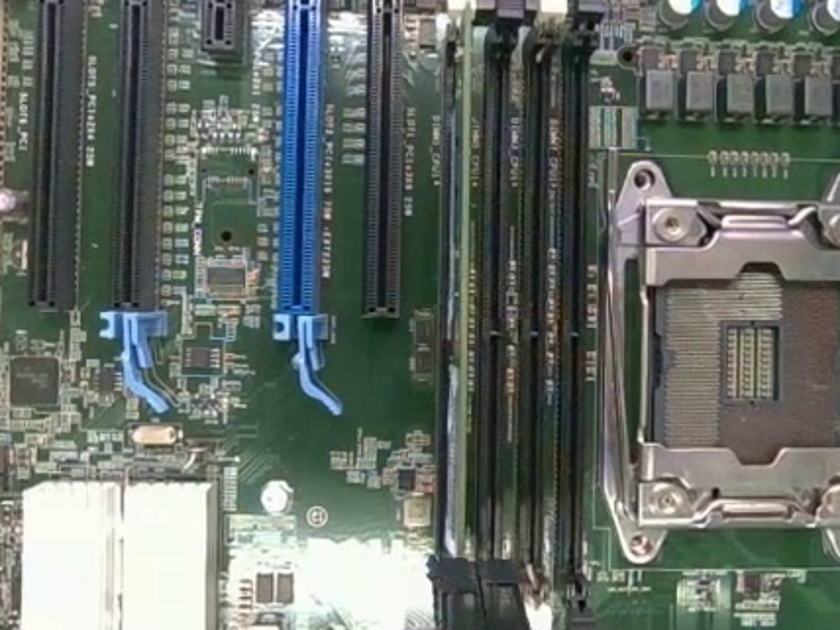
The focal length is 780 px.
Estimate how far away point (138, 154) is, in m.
0.191
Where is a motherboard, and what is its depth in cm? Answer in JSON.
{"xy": [342, 201], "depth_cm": 19.8}
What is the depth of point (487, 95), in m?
0.197
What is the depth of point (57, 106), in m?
0.189
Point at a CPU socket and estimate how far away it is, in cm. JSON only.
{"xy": [750, 371], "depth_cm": 19.9}
